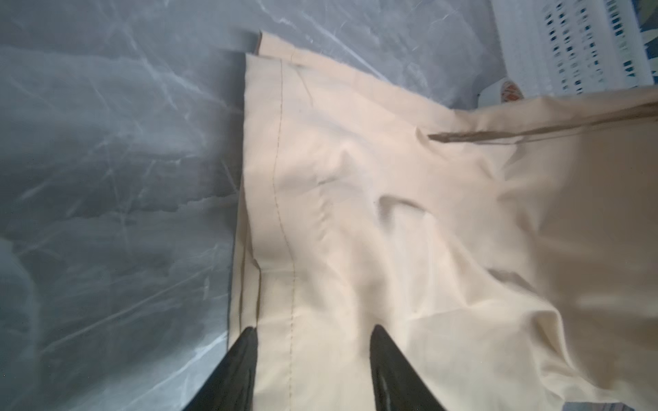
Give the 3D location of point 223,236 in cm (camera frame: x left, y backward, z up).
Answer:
(5.5, -13.7, -1.6)

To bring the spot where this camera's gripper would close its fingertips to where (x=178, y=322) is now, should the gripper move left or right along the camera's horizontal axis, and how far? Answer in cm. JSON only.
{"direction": "left", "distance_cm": 7.2}

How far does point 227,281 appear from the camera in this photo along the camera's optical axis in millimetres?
135

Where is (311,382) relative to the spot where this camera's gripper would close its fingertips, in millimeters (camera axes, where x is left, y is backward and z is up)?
(2, -46, -49)

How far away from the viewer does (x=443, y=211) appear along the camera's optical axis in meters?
0.22

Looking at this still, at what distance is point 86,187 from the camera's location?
0.367 ft

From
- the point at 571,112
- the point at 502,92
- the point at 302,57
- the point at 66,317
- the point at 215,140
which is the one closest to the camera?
the point at 66,317

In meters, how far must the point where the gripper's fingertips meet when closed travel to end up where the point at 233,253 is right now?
0.07

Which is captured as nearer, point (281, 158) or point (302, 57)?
point (281, 158)

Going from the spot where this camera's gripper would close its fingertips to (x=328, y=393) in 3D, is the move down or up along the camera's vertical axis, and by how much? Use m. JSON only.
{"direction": "down", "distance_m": 0.059}

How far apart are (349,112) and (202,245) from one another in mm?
135

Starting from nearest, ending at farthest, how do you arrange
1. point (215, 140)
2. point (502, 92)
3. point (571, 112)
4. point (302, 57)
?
1. point (215, 140)
2. point (302, 57)
3. point (571, 112)
4. point (502, 92)

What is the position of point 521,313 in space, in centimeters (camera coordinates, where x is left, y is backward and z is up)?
(-19.2, -21.3, -9.1)

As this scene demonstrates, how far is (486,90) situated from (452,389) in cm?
33.0

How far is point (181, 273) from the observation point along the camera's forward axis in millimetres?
125

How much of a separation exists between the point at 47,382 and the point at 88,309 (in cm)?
2.8

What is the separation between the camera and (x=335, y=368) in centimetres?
14.7

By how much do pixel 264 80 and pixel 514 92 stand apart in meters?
0.36

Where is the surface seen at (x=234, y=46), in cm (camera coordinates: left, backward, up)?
(5.5, -15.7, 10.4)

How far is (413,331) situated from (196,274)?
0.16 metres

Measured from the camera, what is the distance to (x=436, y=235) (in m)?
0.20

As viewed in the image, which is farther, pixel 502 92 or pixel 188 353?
pixel 502 92

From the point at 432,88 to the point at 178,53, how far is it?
0.25 m

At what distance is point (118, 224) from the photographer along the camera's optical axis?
11.6cm

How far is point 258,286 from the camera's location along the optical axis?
13.3cm

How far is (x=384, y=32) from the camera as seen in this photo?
0.24 m

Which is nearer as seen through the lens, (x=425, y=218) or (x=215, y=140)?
(x=215, y=140)
